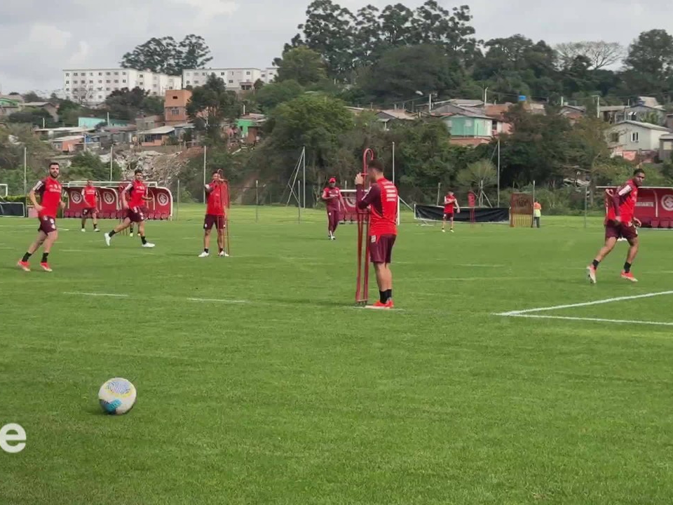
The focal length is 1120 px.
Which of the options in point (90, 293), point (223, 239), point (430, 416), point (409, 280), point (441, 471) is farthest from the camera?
point (223, 239)

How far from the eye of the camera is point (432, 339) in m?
11.5

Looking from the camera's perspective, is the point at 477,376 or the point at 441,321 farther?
the point at 441,321

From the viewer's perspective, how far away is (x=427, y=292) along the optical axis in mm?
16957

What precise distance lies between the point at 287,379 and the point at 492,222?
49.1 metres

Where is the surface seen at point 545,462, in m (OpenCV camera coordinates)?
(1.22, 1.23, 6.51)

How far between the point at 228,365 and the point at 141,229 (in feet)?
65.4

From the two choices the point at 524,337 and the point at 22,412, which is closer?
the point at 22,412

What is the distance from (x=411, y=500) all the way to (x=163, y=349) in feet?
17.6

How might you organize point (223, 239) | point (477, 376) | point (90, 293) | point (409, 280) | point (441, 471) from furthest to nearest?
1. point (223, 239)
2. point (409, 280)
3. point (90, 293)
4. point (477, 376)
5. point (441, 471)

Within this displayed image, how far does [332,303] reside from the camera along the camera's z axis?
15.1 metres

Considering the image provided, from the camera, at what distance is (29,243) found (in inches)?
1222

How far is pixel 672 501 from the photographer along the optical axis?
577cm

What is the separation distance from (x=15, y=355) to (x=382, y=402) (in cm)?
391

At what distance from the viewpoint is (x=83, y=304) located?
14.7 m

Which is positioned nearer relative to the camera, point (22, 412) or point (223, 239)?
point (22, 412)

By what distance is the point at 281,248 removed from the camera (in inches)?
1181

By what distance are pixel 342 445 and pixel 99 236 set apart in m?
31.1

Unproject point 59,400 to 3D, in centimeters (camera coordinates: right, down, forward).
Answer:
(-203, 108, 826)

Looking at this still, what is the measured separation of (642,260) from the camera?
85.1 feet

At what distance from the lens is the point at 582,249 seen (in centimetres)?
3131

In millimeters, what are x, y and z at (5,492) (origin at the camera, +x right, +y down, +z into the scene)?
(-1745, 1264, 5951)

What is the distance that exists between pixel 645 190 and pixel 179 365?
147ft
